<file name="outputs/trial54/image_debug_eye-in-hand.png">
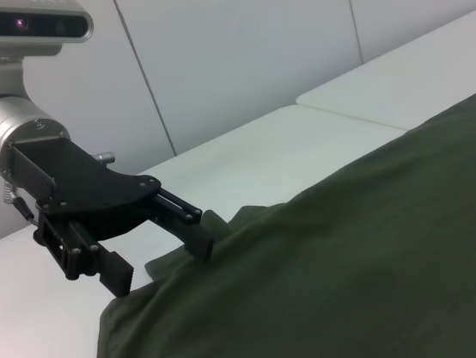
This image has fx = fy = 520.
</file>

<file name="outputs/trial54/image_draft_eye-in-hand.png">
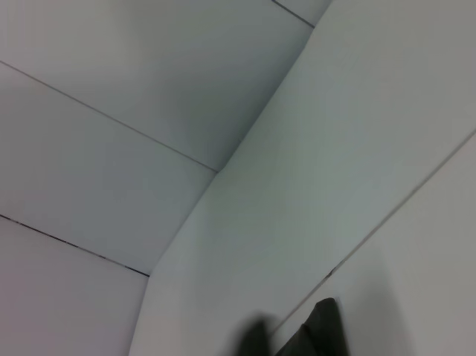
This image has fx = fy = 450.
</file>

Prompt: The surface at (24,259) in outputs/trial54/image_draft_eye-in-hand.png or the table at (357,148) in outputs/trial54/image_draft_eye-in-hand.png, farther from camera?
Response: The surface at (24,259) in outputs/trial54/image_draft_eye-in-hand.png

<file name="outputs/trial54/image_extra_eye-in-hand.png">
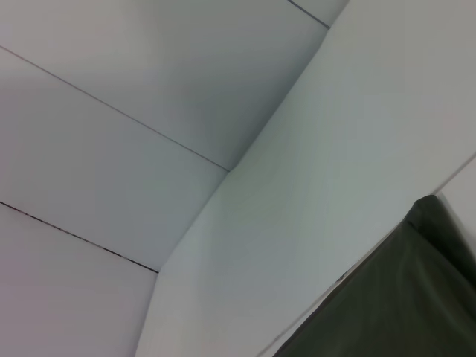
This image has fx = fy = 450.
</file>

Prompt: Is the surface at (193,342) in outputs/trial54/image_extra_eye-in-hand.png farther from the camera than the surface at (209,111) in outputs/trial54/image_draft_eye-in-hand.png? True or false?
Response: False

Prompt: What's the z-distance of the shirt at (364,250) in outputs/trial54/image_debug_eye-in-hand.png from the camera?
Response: 46.6 cm

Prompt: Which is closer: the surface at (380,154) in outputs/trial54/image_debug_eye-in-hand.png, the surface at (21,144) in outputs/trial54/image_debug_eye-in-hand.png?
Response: The surface at (21,144) in outputs/trial54/image_debug_eye-in-hand.png

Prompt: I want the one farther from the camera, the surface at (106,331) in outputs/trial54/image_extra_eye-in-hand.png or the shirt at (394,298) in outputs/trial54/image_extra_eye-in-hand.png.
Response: The surface at (106,331) in outputs/trial54/image_extra_eye-in-hand.png

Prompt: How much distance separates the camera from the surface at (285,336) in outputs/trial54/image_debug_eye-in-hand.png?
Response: 40.2 cm

